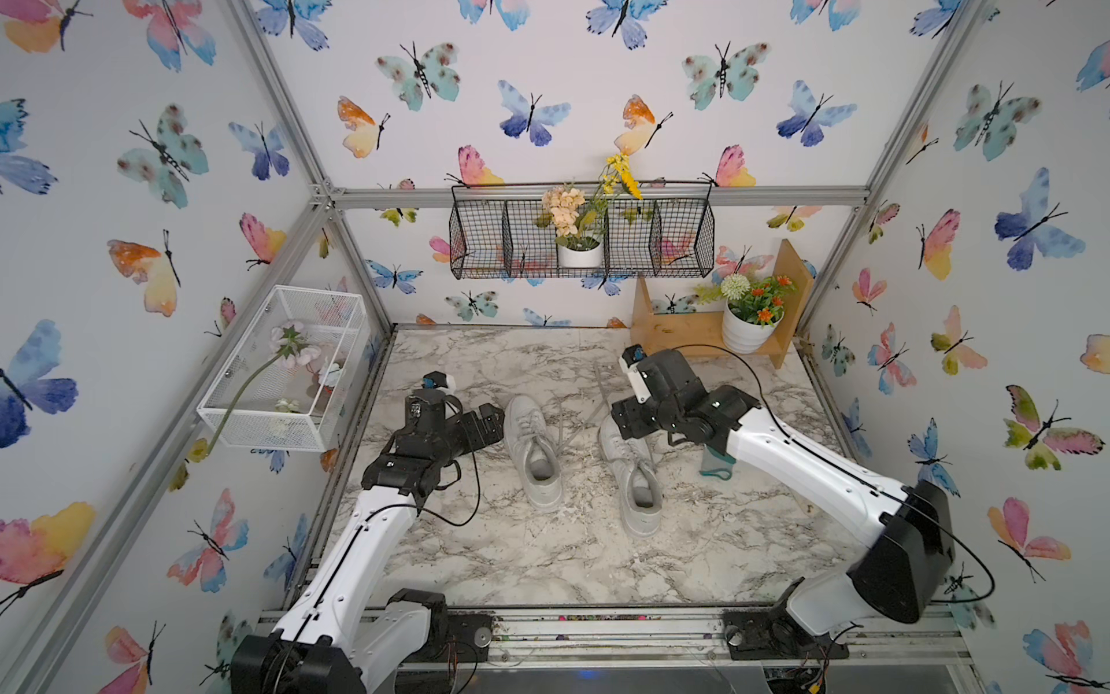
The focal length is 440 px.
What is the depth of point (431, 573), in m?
0.828
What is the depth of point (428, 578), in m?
0.822
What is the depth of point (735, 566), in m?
0.832
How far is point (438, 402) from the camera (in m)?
0.621
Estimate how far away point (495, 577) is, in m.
0.821
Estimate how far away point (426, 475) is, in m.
0.574
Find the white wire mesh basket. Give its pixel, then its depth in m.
(311, 345), 0.766 m
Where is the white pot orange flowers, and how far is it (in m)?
(753, 308), 0.999 m
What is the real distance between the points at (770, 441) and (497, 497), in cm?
59.3
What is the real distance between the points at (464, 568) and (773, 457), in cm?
61.1
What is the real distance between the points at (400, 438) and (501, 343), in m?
0.616
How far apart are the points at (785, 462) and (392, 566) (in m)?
0.729
